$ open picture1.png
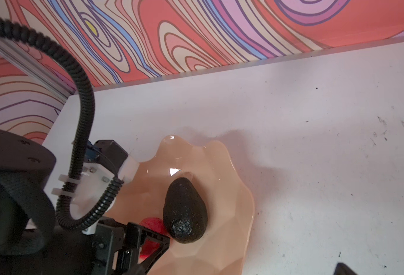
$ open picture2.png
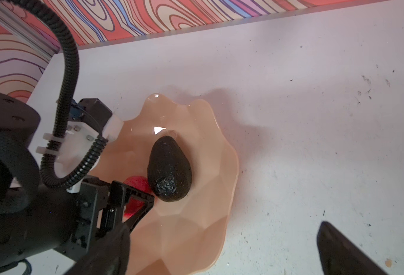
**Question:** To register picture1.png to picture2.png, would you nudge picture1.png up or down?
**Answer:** Up.

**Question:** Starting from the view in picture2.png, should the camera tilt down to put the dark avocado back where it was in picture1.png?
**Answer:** No.

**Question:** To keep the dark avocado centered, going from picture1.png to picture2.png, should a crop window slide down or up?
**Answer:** Up.

